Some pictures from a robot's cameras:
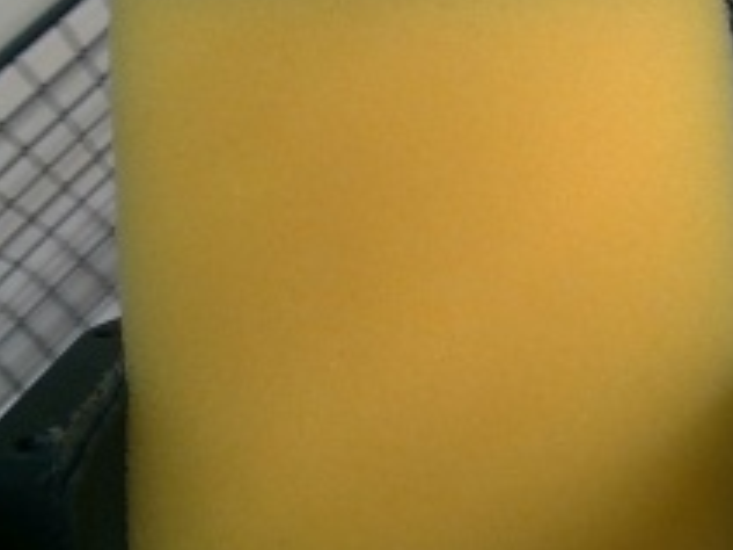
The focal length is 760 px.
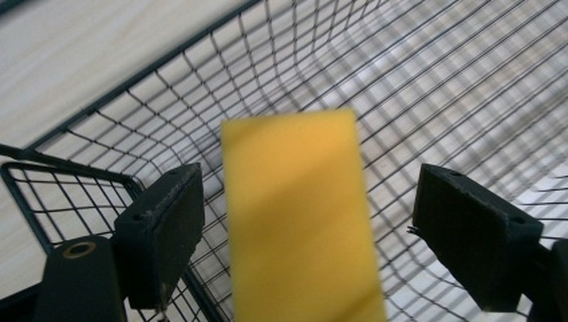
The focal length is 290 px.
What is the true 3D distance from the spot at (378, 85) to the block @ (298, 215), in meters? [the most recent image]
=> approximately 0.100 m
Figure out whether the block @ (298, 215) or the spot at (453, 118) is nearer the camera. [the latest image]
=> the block @ (298, 215)
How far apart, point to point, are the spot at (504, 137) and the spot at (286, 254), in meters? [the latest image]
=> approximately 0.149 m
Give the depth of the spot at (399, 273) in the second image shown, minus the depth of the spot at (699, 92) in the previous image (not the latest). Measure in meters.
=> 0.089 m
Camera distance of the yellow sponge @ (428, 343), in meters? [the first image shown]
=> approximately 0.072 m
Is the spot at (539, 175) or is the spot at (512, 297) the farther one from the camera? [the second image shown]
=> the spot at (539, 175)
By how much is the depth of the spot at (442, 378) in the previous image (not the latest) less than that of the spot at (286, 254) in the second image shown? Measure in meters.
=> 0.062 m
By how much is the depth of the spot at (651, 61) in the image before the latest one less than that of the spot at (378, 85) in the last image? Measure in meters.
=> 0.107 m
